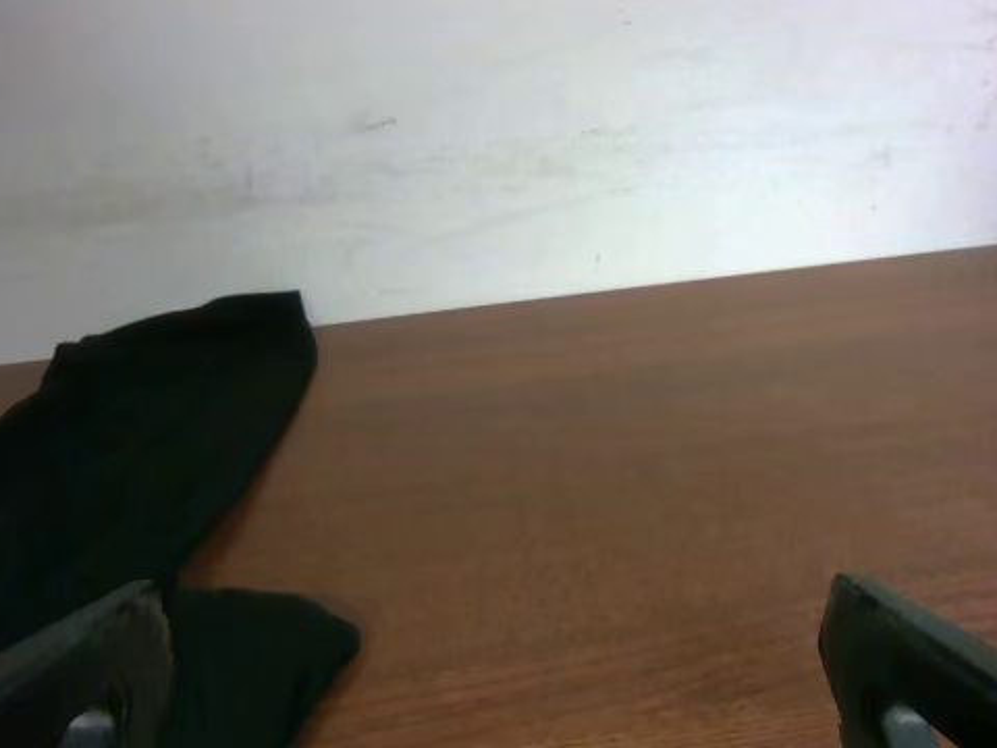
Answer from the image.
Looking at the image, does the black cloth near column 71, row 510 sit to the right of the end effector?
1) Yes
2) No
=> 2) No
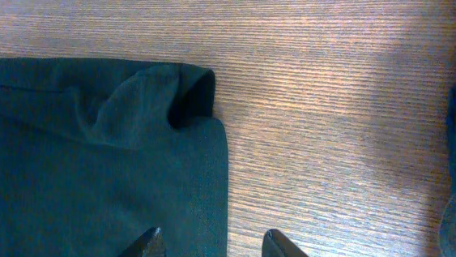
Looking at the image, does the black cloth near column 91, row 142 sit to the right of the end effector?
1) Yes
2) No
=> 2) No
